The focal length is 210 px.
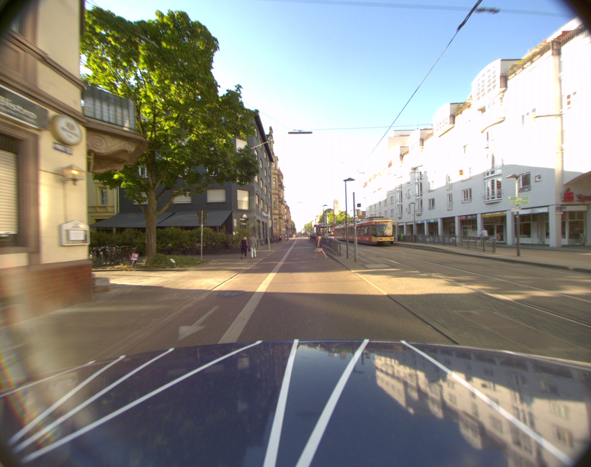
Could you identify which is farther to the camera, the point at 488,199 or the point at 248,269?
the point at 488,199

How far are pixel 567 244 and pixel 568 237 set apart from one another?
66cm

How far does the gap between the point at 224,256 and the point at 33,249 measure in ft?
43.3

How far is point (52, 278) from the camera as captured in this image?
4.14 m

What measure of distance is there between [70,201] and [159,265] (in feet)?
20.2

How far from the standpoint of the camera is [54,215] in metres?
4.29

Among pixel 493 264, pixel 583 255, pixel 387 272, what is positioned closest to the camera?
pixel 387 272

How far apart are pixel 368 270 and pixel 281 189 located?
46519 mm

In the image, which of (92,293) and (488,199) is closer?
(92,293)

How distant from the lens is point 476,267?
954 cm

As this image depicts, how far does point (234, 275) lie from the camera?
29.7 ft

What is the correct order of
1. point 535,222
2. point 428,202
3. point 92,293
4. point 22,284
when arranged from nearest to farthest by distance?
point 22,284 → point 92,293 → point 535,222 → point 428,202

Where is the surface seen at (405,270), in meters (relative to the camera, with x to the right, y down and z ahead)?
(4.76, 1.51, 9.06)

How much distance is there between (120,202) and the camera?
71.1 feet

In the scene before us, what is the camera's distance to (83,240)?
4766 mm

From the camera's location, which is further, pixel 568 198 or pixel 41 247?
pixel 568 198

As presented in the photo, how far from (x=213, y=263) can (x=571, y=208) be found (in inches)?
1091

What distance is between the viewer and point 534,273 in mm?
8007

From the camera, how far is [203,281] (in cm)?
764

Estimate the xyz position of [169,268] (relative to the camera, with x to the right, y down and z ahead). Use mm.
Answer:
(-5909, 1522, 9632)

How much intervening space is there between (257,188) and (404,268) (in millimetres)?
19573

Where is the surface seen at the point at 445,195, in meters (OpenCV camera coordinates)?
(20.71, -5.56, 28.95)

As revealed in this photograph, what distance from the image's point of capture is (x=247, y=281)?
304 inches
